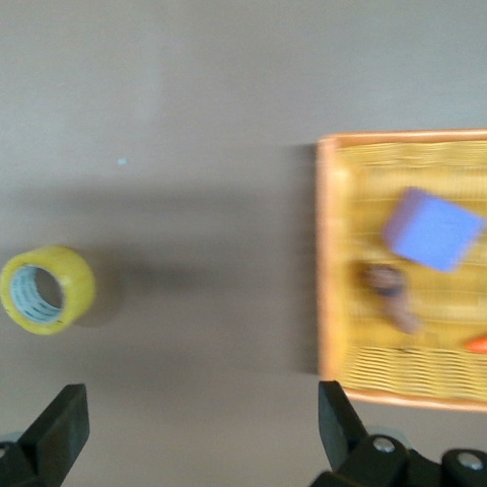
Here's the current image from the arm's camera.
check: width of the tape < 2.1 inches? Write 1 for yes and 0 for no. 0
